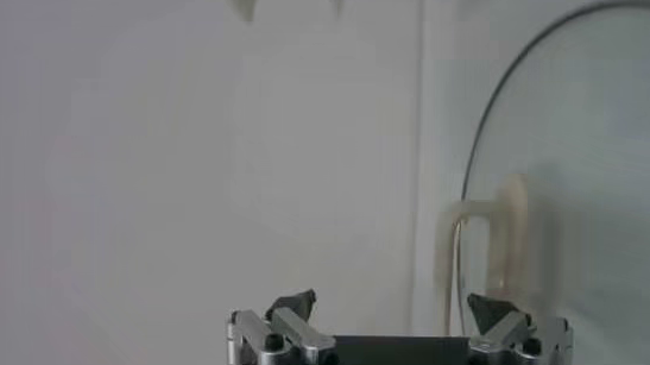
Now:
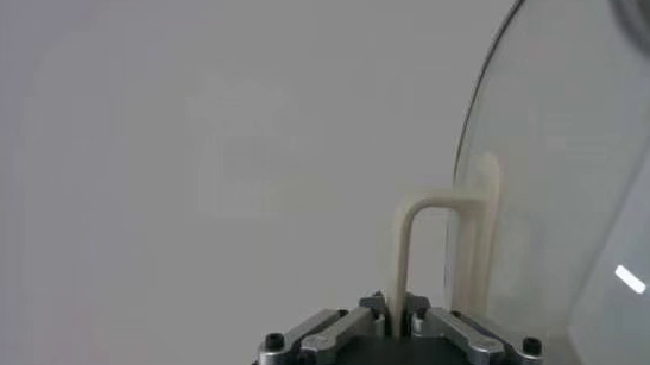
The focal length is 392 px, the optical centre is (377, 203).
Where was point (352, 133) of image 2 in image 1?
[130, 171]
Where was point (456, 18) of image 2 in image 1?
[210, 55]
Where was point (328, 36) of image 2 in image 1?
[94, 81]
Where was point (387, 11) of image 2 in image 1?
[147, 55]
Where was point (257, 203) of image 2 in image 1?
[31, 264]
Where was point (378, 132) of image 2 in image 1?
[156, 166]
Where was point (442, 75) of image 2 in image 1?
[208, 105]
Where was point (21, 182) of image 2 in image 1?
out of view
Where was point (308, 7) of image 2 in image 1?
[71, 58]
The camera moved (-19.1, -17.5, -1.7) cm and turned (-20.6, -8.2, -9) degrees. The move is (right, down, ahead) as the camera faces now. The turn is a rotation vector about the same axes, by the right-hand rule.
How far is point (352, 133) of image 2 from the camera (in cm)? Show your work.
Same point in image 1: (130, 171)
Lens distortion: small
Corrected for the turn = (130, 171) rotated by (20.6, 8.2, 9) degrees = (199, -10)
Disparity in x = 199 - 352 = -153 px
Pixels from centre = 199 - 377 = -178 px
Depth = (focal length · move right - pixels from centre · move ahead) / disparity = (392 · (-19.1) - (-178) · (-1.7)) / (-153) = (-7487.2 - 302.6) / (-153) = -7789.8 / (-153) = 50.9 cm
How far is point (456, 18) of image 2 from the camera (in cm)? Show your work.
Same point in image 1: (210, 55)
Lens distortion: small
Corrected for the turn = (210, 55) rotated by (20.6, 8.2, 9) degrees = (283, -154)
Disparity in x = 283 - 456 = -173 px
Pixels from centre = 283 - 377 = -94 px
Depth = (focal length · move right - pixels from centre · move ahead) / disparity = (392 · (-19.1) - (-94) · (-1.7)) / (-173) = (-7487.2 - 159.8) / (-173) = -7647 / (-173) = 44.2 cm
